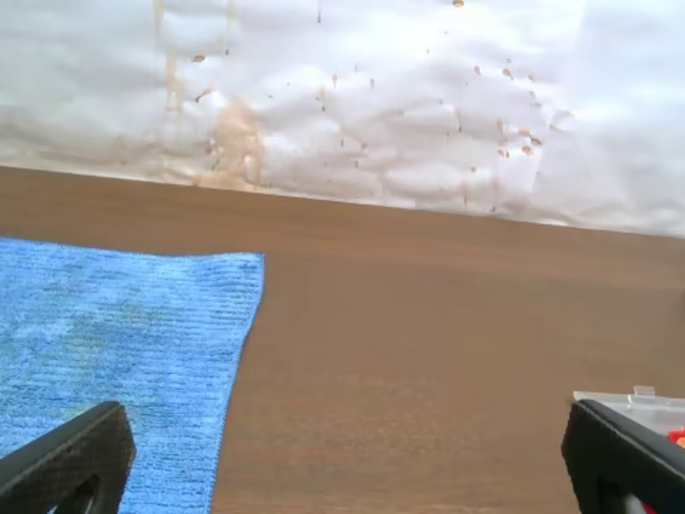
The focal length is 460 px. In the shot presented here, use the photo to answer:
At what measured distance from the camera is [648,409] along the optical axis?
1.140 ft

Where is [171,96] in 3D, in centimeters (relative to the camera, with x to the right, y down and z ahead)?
(-20.8, -19.6, 56.1)

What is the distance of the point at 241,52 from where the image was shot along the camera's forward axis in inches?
21.25

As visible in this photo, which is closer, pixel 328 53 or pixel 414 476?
pixel 414 476

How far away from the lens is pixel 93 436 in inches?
3.38

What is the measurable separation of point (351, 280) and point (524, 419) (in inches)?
7.81

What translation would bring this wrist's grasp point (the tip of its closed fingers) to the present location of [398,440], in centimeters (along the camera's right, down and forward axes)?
(3.8, 8.3, 20.5)

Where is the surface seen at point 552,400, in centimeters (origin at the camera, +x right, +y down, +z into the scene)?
(15.8, 10.8, 34.9)

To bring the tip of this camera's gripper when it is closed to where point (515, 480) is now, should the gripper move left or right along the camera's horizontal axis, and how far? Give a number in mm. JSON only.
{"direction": "right", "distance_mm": 108}

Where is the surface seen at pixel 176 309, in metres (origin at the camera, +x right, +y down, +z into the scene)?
(-0.140, 0.044, 0.386)

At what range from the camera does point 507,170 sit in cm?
60.6

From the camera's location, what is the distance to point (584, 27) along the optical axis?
53.1 centimetres

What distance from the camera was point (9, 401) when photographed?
288 mm

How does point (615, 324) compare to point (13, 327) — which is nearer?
point (13, 327)

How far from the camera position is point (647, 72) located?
553 mm

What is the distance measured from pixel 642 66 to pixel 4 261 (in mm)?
716

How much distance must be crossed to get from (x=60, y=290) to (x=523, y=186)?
544 millimetres

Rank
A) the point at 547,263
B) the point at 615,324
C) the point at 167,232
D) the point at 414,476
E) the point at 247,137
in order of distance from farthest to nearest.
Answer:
the point at 247,137
the point at 547,263
the point at 167,232
the point at 615,324
the point at 414,476

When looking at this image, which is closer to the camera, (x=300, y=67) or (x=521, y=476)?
(x=521, y=476)

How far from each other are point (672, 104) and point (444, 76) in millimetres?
287

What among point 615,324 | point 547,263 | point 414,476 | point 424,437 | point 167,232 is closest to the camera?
point 414,476

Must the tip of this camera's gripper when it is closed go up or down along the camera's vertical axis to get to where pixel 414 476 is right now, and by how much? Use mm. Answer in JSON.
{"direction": "down", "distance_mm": 97}

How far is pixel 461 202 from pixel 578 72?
8.01 inches

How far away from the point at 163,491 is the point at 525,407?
250 millimetres

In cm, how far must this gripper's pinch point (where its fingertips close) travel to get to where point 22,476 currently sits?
5.5

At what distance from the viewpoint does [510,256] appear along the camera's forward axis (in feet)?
1.77

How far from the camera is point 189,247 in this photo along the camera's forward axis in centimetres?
47.3
